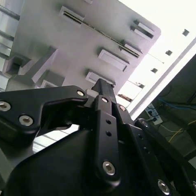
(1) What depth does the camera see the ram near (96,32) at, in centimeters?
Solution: about 26.9 centimeters
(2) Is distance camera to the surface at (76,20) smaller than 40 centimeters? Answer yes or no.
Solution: yes
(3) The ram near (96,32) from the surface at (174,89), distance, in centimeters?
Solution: about 114.9 centimeters
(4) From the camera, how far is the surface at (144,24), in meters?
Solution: about 0.254 meters
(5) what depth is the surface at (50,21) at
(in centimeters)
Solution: about 26.2 centimeters
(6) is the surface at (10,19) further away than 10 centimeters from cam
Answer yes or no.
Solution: yes
